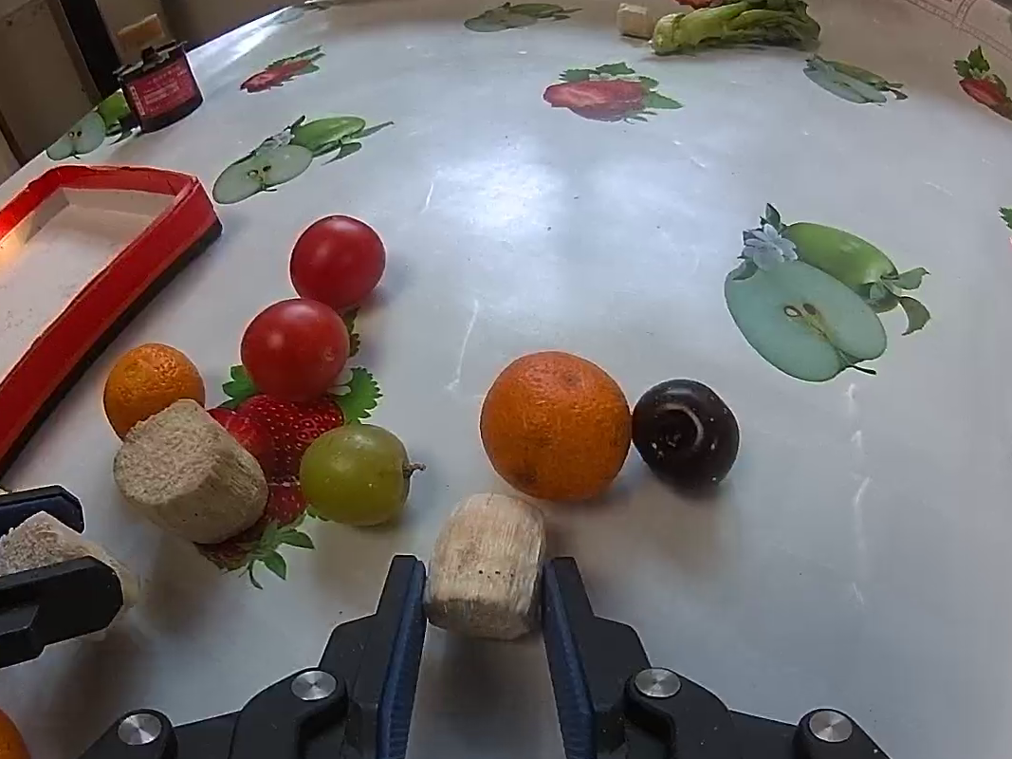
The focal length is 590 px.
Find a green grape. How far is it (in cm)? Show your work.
Position in the image: (356, 474)
Edge pixels: (306, 451), (406, 497)
Apparent span = √((406 - 306)² + (497 - 451)²) = 110 px
True span ≈ 2.7 cm
Distance = focal length × true span / apparent span = 590 × 2.7 / 110 = 14.5 cm
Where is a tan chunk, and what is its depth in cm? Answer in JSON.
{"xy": [181, 471], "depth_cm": 13.4}
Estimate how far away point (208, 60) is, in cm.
43.2
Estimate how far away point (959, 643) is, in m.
0.10
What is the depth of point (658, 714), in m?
0.07
